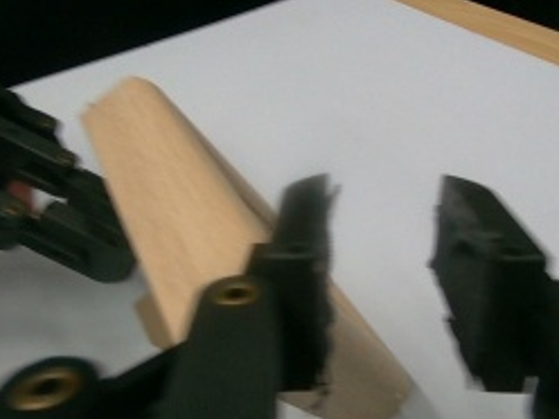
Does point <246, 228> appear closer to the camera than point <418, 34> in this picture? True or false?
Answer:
True
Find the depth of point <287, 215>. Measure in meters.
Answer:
The z-distance from the camera to point <287, 215> is 0.091 m.
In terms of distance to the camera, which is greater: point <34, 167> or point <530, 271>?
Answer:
Of the pair point <34, 167> and point <530, 271>, the one farther out is point <34, 167>.
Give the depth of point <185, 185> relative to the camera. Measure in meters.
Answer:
From where the picture was taken, point <185, 185> is about 0.142 m away.
